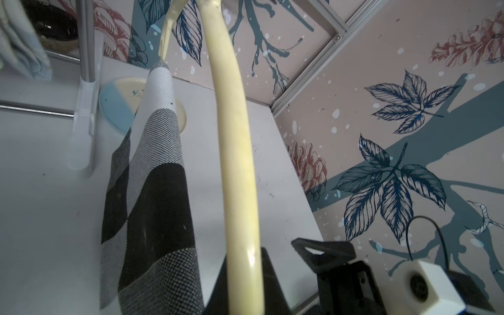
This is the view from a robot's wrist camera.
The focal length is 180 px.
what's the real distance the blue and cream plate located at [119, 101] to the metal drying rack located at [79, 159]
189 mm
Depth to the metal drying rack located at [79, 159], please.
313 mm
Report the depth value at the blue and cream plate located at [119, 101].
445 mm
